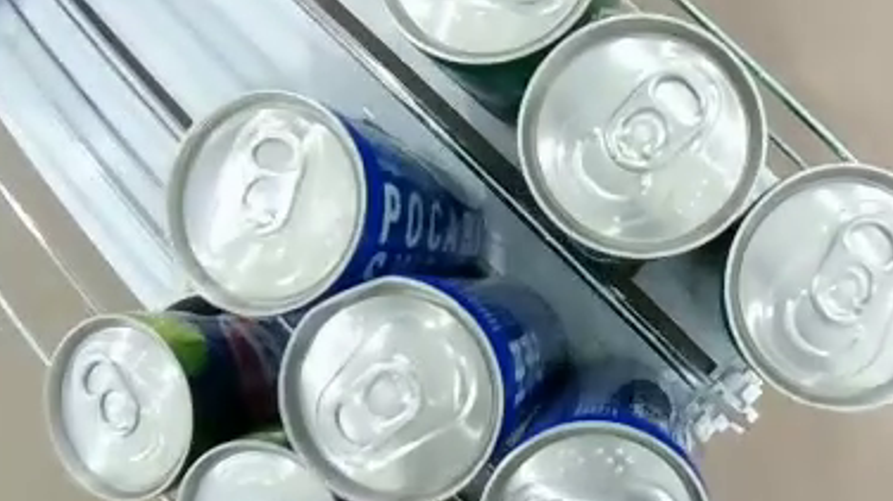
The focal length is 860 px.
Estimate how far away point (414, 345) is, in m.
0.183
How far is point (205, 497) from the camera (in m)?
0.214
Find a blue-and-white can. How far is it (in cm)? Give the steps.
Location: (293, 203)
Edges: (300, 96), (339, 289)
Span in pixels = sqrt((339 - 300)^2 + (289 - 96)^2) = 197 px
Actual span: about 4.5 cm
Depth = focal length * actual span / span in pixels = 860 * 4.5 / 197 = 19.6 cm
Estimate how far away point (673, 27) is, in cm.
17.1
